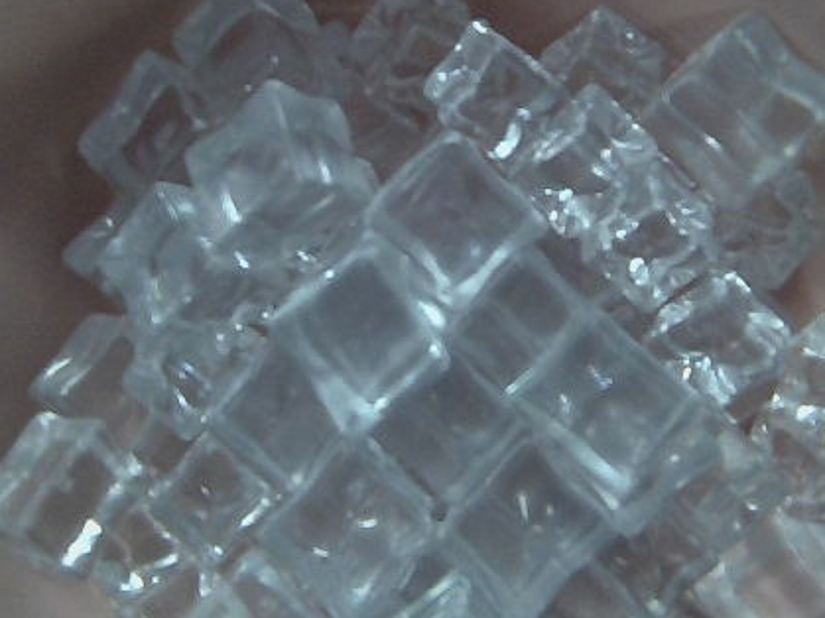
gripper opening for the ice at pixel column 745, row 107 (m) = 0.026
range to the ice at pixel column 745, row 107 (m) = 0.159
